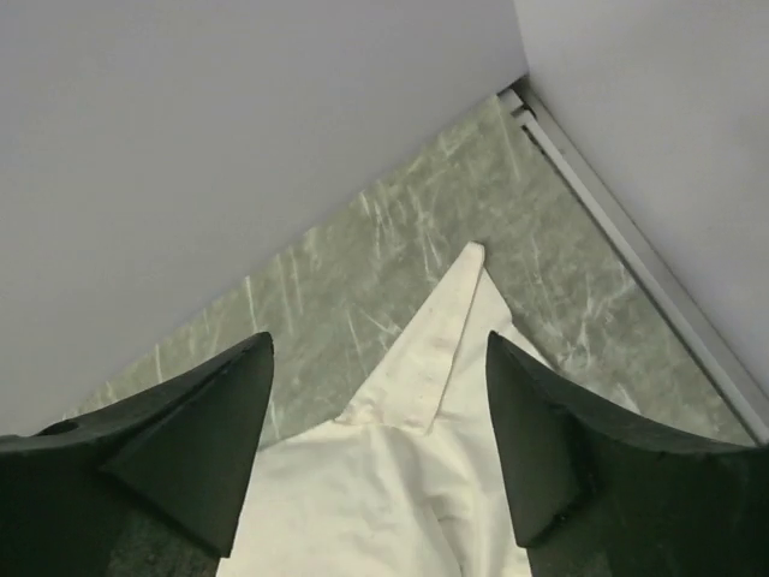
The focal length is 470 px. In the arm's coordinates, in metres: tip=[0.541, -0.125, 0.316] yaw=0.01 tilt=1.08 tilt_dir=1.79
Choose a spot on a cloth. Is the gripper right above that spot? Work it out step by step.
Cloth: pixel (388, 489)
Going straight down, the gripper lands at: (512, 358)
Offset right in the image ≈ -0.118 m
Offset up in the image ≈ -0.123 m
Image right, in the arm's axes = (cos(yaw), sin(yaw)) = (cos(0.01), sin(0.01)) = (1.000, 0.010)
Image up, in the arm's axes = (-sin(yaw), cos(yaw)) = (-0.010, 1.000)
Move = offset right × image right + offset up × image up = -0.118 × (1.000, 0.010) + (-0.123) × (-0.010, 1.000) = (-0.117, -0.124) m
New position = tip + move = (0.541, -0.125) + (-0.117, -0.124) = (0.424, -0.249) m
Length of the move = √((-0.117)² + (-0.124)²) = 0.170 m
Lined up (within 0.02 m)? 0.170 ≥ 0.02, so no
